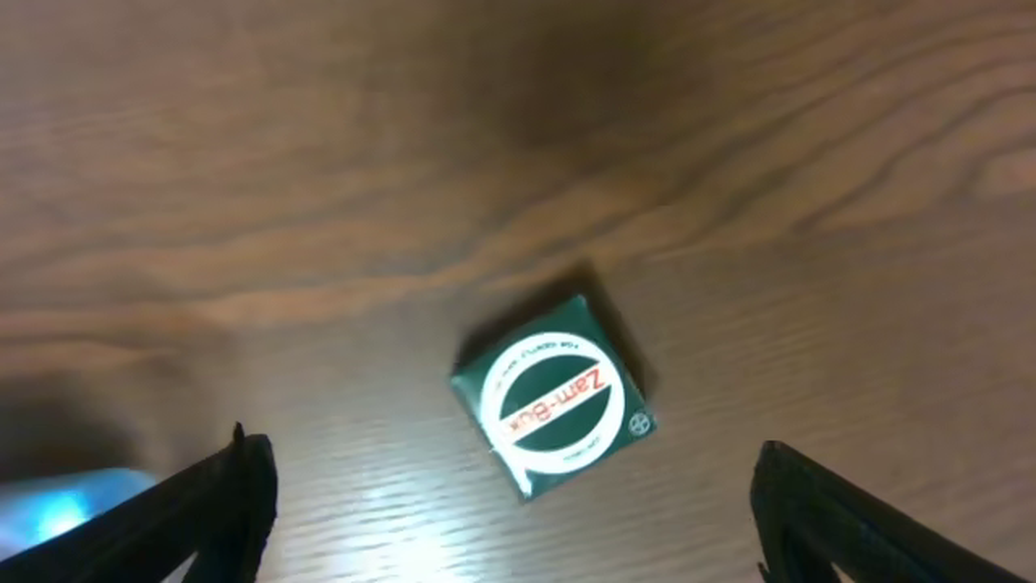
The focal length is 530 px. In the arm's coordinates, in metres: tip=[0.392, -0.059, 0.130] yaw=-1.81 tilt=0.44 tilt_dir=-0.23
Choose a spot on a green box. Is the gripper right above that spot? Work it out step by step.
Green box: pixel (554, 399)
Where the gripper would land: (515, 382)
Gap right in the image ~ 0.015 m
Gap up in the image ~ -0.007 m
Image right, in the arm's axes = (cos(yaw), sin(yaw)) = (cos(-1.81), sin(-1.81)) = (-0.237, -0.972)
Image up, in the arm's axes = (-sin(yaw), cos(yaw)) = (0.972, -0.237)
Move = gap right * image right + gap up * image up = 0.015 * (-0.237, -0.972) + (-0.007) * (0.972, -0.237) = (-0.010, -0.013) m
New position = tip + move = (0.392, -0.059) + (-0.010, -0.013) = (0.382, -0.072) m
Length of the move = sqrt((-0.010)**2 + (-0.013)**2) = 0.016 m
Lined up (within 0.02 m)? 0.016 < 0.02, so yes
